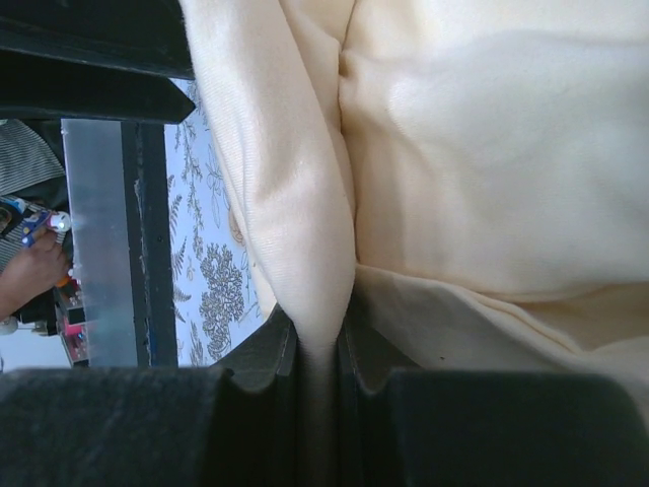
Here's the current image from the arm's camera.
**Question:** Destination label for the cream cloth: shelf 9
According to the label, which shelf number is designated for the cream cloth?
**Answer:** The label designates shelf 9 for the cream cloth.

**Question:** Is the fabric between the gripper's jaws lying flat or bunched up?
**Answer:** The fabric between the jaws is bunched up.

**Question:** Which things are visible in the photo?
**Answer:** The photo shows a cream cloth, black gripper jaws, a white surface with a dark botanical print, and a person's hand near the left edge.

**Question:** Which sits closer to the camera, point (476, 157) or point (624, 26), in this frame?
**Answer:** point (624, 26)

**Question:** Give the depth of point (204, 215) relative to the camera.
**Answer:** 254 millimetres

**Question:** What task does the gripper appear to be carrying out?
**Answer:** The gripper appears to be grasping and handling a piece of cream fabric.

